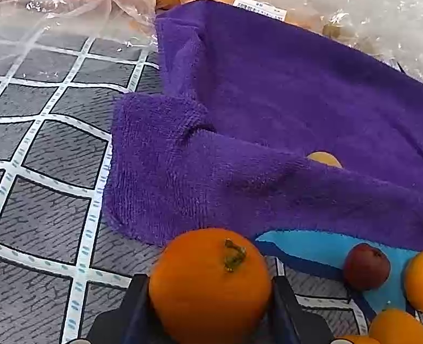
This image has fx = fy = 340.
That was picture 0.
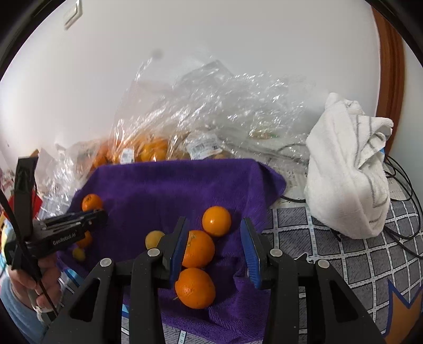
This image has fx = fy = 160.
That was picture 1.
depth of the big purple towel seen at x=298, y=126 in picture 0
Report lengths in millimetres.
~226mm
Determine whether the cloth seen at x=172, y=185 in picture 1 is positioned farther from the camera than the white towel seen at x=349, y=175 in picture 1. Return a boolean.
true
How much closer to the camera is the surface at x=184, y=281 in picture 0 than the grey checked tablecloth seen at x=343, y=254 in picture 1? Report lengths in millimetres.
29mm
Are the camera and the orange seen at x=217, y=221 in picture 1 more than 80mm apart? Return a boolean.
true
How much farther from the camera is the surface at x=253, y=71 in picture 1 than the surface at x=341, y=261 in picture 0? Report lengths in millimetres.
117mm
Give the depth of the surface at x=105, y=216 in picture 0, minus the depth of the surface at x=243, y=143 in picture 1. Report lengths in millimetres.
-134mm
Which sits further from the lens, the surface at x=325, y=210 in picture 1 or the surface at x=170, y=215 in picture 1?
the surface at x=170, y=215 in picture 1
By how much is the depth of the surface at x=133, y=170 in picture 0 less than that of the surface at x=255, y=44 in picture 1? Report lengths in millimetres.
97mm
